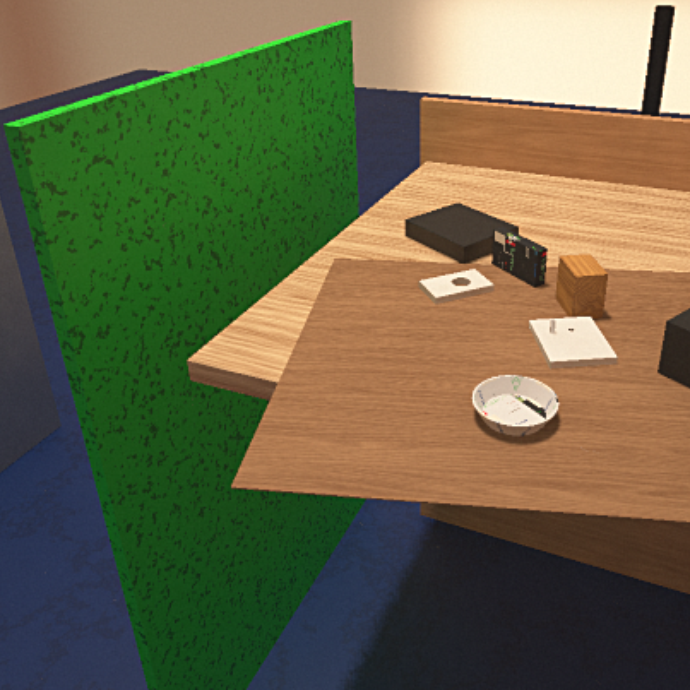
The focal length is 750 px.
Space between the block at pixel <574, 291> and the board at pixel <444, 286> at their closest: 2.9 inches
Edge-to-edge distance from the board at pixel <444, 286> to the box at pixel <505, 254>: 1.5 inches
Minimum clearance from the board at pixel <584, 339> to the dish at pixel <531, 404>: 2.0 inches
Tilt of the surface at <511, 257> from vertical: 0°
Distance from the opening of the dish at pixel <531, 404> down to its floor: 0.6 inches
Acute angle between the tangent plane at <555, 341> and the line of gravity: 90°
